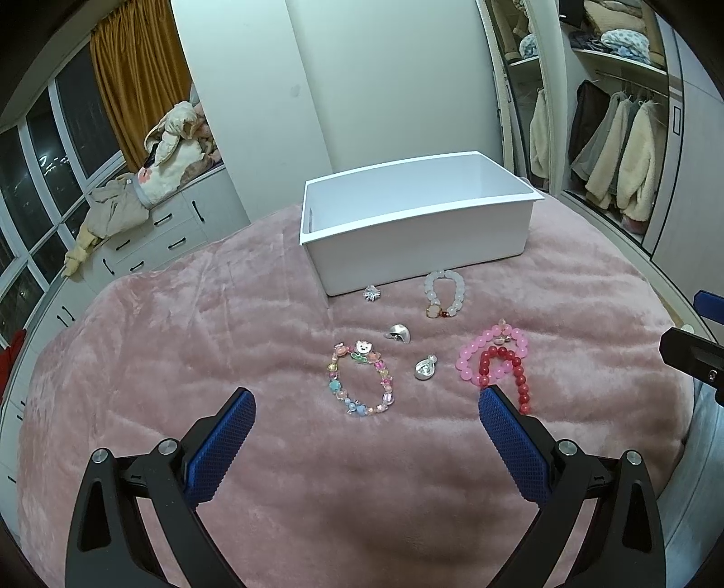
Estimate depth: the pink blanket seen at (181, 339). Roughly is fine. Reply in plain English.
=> Estimated at 350 millimeters.
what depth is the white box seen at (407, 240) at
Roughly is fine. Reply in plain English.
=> 294 millimeters or so.
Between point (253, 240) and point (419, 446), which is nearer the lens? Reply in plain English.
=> Should be point (419, 446).
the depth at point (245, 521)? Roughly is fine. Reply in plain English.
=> 183 millimeters from the camera.
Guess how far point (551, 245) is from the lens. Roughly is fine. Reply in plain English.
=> Roughly 323 millimeters from the viewpoint.
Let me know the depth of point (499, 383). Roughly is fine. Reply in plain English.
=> It's roughly 232 millimeters from the lens.
